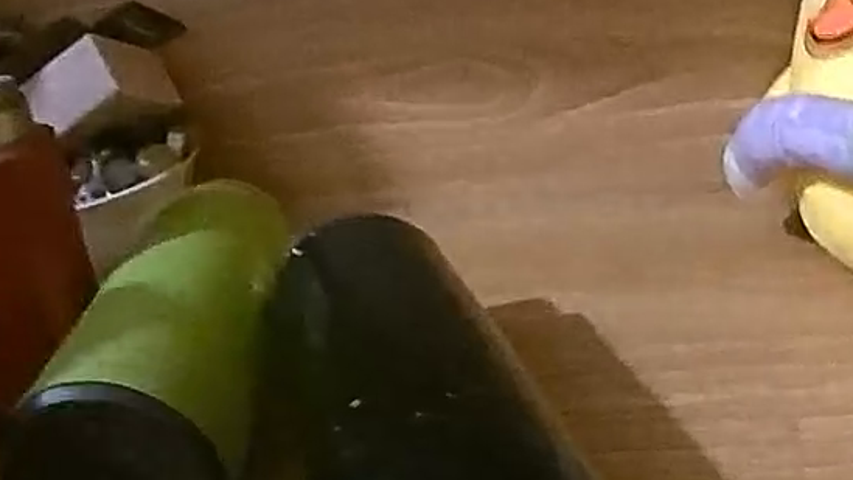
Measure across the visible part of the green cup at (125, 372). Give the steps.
Physical size ≈ 5.8 cm
Endpoints: (51, 359), (255, 395)
Apparent size = √((255 - 51)² + (395 - 359)²) = 207 px
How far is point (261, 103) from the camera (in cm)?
47.8
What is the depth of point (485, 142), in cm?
46.6
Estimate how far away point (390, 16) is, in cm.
44.3
